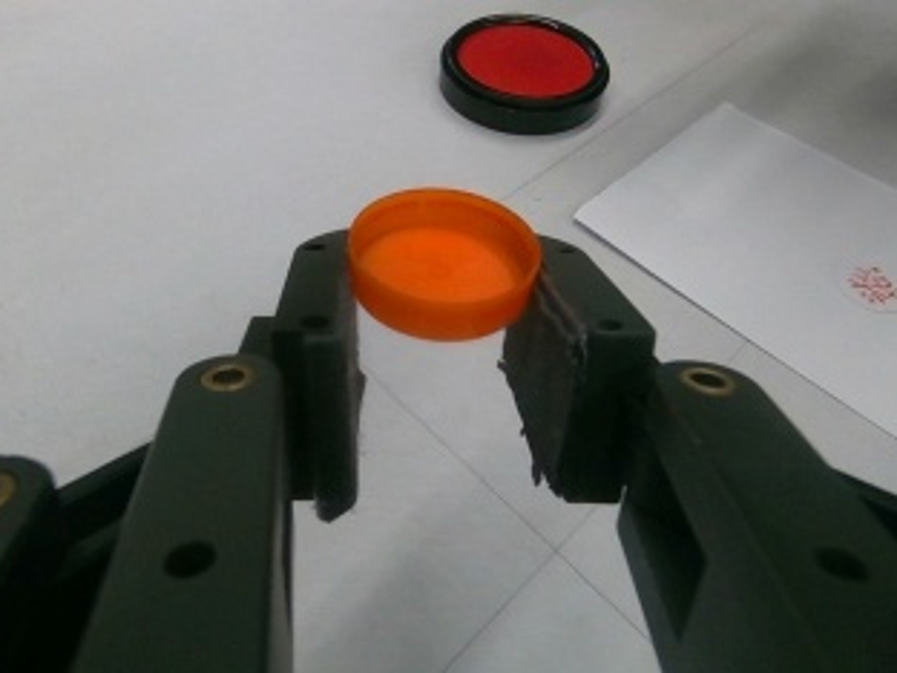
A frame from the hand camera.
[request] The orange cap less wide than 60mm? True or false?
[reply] true
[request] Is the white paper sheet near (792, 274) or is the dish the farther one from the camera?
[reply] the dish
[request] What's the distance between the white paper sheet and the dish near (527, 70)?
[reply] around 126mm
